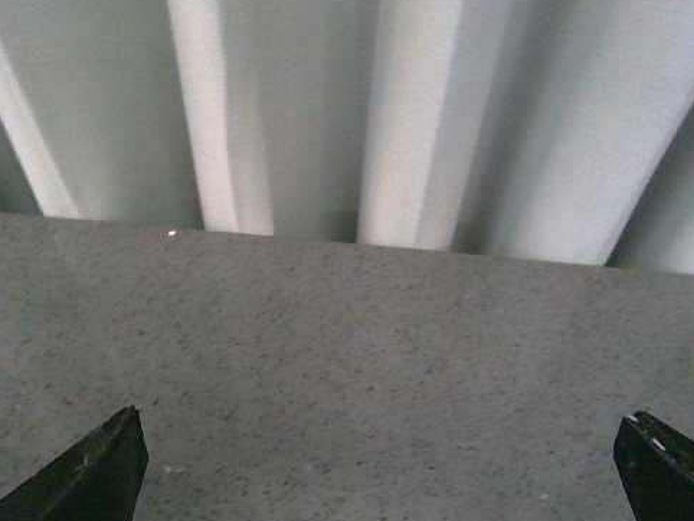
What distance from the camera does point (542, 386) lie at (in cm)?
35.1

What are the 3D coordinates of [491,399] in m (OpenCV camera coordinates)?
(0.086, 0.083, 0.341)

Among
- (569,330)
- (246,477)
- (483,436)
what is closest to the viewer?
(246,477)

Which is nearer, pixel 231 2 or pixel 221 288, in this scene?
pixel 231 2

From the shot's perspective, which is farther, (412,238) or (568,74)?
(412,238)

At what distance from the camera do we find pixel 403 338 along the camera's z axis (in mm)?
371

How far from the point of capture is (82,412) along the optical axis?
1.039 ft

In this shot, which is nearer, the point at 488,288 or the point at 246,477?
the point at 246,477

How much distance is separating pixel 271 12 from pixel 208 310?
0.609 ft

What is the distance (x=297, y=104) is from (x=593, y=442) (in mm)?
273

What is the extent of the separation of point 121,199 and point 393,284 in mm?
218

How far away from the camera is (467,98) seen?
1.139 feet

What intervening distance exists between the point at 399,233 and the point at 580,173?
0.416 feet

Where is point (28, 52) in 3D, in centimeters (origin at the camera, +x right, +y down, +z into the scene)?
(-18.4, -12.0, 32.7)

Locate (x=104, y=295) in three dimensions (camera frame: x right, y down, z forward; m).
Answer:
(-0.165, 0.024, 0.380)

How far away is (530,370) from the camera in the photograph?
360 millimetres

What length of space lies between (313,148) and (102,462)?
0.35 metres

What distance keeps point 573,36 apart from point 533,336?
183 millimetres

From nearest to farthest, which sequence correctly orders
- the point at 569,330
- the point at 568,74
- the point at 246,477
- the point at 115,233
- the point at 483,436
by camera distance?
the point at 246,477, the point at 483,436, the point at 568,74, the point at 569,330, the point at 115,233

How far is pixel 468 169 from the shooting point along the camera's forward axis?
396 mm

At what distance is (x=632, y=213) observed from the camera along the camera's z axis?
17.19 inches

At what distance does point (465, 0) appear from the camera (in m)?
0.29

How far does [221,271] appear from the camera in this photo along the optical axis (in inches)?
15.89
